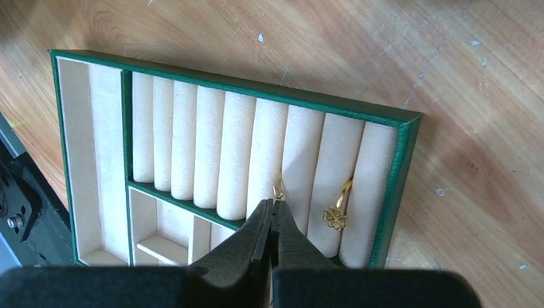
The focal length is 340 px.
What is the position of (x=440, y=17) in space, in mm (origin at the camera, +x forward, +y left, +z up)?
(121, -60, 49)

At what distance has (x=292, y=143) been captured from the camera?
144 mm

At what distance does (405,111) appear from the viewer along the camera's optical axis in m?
0.128

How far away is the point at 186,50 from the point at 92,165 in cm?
12.1

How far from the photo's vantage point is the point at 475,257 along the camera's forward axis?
0.131 m

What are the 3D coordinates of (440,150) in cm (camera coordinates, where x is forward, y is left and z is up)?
(13.0, -6.6, 0.1)

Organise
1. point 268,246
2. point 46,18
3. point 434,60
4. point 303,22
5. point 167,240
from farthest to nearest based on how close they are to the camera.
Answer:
point 46,18
point 167,240
point 303,22
point 434,60
point 268,246

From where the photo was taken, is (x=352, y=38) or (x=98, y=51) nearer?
(x=352, y=38)

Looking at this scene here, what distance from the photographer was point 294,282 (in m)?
0.032

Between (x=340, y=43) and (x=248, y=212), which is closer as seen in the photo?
(x=340, y=43)

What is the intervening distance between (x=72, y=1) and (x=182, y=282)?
258 mm

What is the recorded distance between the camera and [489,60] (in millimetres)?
115

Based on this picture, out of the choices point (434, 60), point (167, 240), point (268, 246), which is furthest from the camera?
point (167, 240)

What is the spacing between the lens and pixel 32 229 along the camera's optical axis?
338mm

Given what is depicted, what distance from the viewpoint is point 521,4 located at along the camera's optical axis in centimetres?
10.7

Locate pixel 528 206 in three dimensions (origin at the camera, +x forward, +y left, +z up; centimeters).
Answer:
(11.7, -9.2, -1.9)

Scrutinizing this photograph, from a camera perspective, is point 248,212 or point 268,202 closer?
point 268,202

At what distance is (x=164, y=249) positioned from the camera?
0.215 m

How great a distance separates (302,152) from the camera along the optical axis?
0.468 ft

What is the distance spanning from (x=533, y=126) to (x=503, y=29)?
34 mm

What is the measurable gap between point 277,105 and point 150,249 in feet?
0.431

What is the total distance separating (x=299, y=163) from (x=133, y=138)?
0.105m
